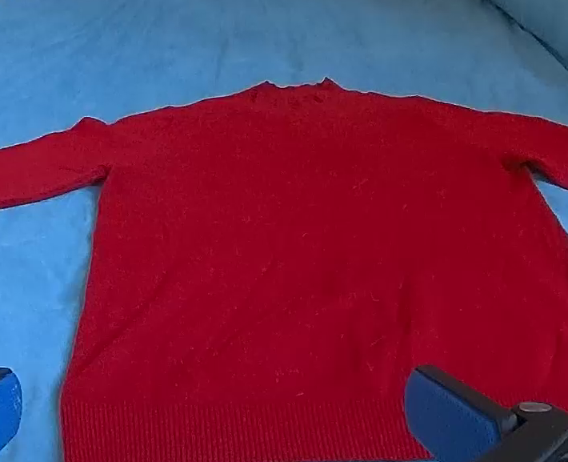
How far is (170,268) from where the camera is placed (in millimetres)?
477

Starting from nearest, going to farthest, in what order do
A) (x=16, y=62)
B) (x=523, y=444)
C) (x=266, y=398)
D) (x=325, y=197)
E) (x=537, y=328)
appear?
1. (x=523, y=444)
2. (x=266, y=398)
3. (x=537, y=328)
4. (x=325, y=197)
5. (x=16, y=62)

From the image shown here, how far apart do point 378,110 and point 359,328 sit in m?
0.38

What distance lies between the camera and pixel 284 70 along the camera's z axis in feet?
2.76

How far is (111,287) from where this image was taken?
0.46 meters

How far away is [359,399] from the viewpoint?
0.38 metres

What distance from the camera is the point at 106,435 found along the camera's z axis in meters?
0.34

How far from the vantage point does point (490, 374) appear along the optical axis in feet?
1.31

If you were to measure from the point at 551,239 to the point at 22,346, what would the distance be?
0.47 metres

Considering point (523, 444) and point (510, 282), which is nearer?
point (523, 444)

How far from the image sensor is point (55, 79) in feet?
2.67

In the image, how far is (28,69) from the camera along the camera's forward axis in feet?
2.79

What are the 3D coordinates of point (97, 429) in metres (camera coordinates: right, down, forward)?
(-0.116, 0.125, 0.345)

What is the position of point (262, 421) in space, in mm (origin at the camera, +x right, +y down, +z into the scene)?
(-12, 121, 363)

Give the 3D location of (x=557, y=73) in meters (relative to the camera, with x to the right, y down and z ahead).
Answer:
(0.450, -0.254, 0.871)

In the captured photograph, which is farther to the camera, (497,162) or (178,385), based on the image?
(497,162)

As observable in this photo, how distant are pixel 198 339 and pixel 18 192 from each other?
274mm

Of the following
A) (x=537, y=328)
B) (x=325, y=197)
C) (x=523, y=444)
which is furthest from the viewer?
(x=325, y=197)

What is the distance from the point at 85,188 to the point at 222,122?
0.19 metres

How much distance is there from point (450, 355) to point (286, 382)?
0.12 meters

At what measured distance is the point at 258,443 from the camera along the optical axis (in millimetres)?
350

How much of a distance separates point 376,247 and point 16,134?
456mm

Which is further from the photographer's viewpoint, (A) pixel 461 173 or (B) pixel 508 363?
(A) pixel 461 173
